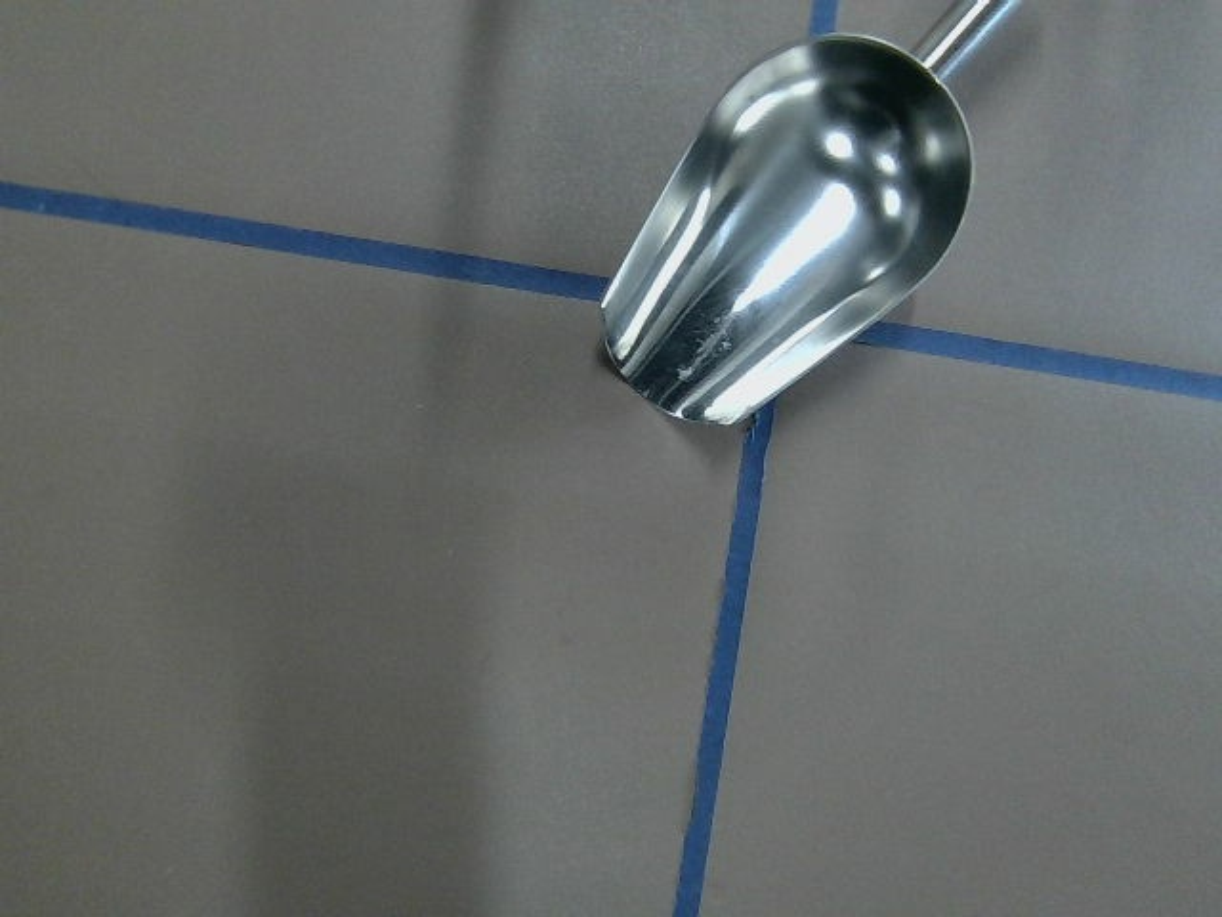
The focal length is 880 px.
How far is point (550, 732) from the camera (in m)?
0.344
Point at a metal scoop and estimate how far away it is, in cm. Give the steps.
Pixel: (812, 201)
Endpoints: (683, 417), (906, 54)
Apparent span = √((906 - 683)² + (417 - 54)²) = 426 px
True span ≈ 14.7 cm
Distance = focal length × true span / apparent span = 880 × 14.7 / 426 = 30.4 cm
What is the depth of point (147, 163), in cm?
34.0
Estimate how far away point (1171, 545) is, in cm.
35.2
